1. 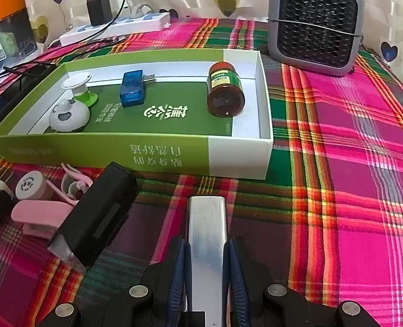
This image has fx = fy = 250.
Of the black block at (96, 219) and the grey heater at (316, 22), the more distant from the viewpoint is the grey heater.
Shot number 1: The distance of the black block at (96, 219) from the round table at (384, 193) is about 194 millimetres.
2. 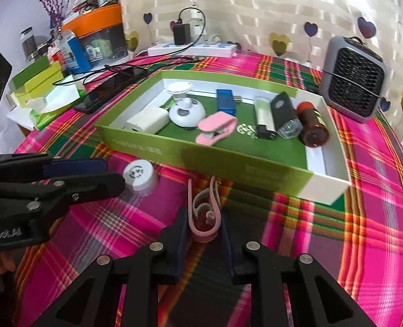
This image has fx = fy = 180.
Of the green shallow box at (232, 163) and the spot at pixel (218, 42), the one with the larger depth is the spot at pixel (218, 42).
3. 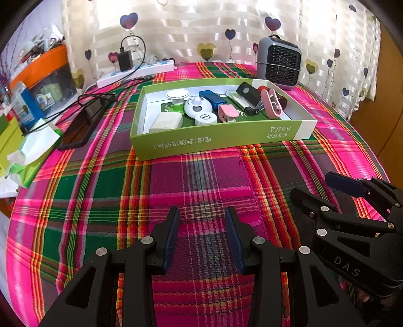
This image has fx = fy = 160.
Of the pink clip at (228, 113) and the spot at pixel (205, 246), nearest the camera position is the spot at pixel (205, 246).
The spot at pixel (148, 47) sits 383 millimetres from the camera.
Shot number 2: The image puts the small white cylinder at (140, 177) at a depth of 132 millimetres.
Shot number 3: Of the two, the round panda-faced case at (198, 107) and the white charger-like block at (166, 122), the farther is the round panda-faced case.
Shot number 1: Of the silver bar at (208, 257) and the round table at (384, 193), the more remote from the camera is the round table.
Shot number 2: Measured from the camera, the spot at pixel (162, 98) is 243 millimetres away.
